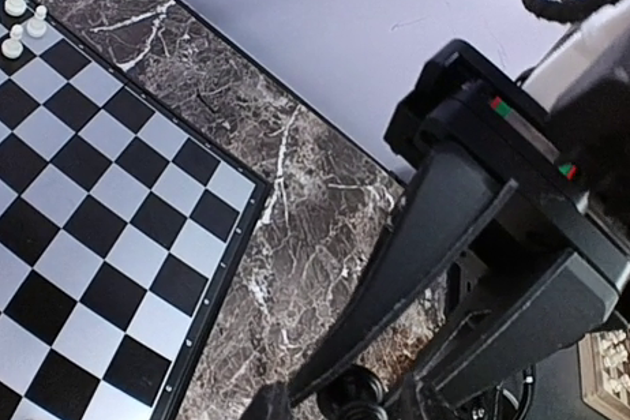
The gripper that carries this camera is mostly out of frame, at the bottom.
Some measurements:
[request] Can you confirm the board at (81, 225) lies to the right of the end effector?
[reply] No
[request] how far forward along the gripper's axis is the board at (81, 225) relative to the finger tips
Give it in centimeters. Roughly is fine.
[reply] 15
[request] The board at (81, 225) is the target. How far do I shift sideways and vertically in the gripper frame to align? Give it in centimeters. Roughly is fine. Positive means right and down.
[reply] (-15, 5)
